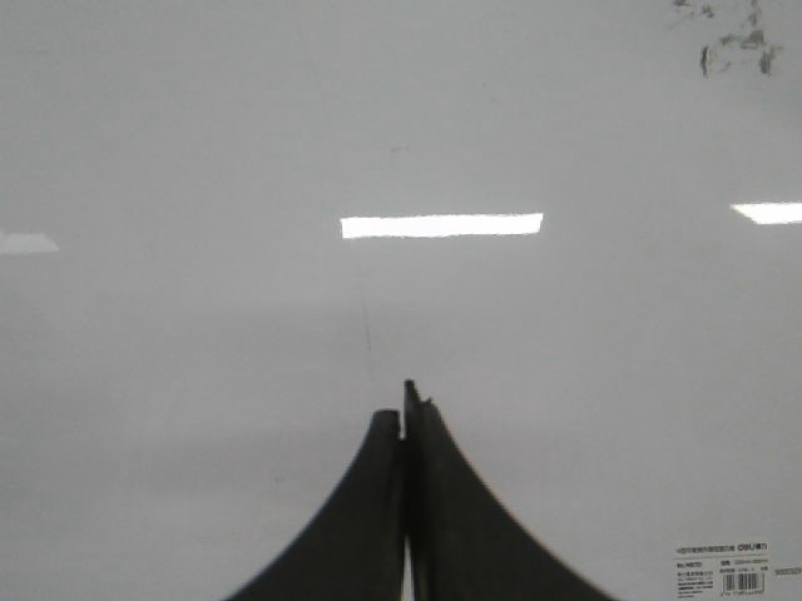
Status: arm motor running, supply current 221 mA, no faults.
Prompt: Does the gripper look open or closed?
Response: The gripper looks closed, with its dark fingers together.

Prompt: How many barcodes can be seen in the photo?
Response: Just one

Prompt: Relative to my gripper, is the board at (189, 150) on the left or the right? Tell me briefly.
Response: Should be left.

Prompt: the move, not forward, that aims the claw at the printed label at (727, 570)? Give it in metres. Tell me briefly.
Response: 0.168 m to the right and 0.182 m down, roughly.

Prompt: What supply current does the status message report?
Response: The status message reports a supply current of 221 mA.

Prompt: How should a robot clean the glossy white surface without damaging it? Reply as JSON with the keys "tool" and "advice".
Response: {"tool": "soft cloth", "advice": "Wipe gently with light pressure and keep hard gripper tips from scratching the surface."}

